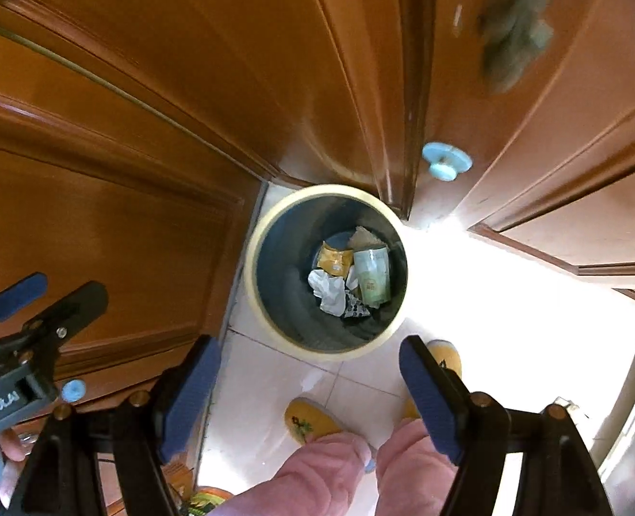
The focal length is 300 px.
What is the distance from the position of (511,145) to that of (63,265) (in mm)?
417

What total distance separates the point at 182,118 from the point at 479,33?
0.346 metres

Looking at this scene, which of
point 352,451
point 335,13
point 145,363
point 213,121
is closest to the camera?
point 335,13

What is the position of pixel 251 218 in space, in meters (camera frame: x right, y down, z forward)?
(-0.145, -0.086, 0.631)

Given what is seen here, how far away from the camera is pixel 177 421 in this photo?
2.86 inches

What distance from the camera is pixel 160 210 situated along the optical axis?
0.376m

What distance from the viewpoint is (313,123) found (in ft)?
0.771

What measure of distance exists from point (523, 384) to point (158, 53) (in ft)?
2.627

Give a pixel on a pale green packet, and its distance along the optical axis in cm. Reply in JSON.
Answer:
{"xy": [372, 276], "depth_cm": 53.3}

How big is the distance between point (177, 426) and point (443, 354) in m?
0.569

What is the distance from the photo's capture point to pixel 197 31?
12.3cm

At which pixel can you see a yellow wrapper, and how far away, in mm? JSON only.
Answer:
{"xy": [335, 262], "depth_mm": 604}

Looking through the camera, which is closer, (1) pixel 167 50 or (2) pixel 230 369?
(1) pixel 167 50

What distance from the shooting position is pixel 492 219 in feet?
1.196

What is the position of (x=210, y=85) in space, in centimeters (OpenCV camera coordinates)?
(-8.9, -14.6, 20.5)

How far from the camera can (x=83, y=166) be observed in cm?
23.3

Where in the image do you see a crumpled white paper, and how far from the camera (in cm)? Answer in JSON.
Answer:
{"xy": [330, 289], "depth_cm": 60.5}

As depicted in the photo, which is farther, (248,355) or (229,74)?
(248,355)

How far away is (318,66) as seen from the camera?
142 mm

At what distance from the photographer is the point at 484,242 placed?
51.8cm
